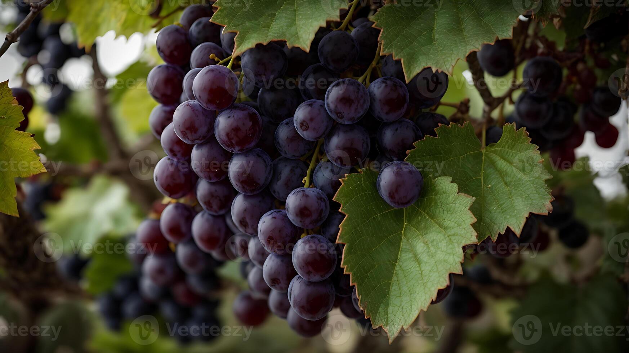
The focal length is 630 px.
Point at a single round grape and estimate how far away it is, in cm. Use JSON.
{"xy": [400, 183], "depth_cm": 24.1}
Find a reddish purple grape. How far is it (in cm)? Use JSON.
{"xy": [238, 128], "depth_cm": 25.0}
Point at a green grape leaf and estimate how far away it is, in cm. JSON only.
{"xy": [402, 246], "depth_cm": 25.1}
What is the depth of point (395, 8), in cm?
25.8
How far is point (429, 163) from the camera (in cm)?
26.0
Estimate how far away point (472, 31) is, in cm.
25.7
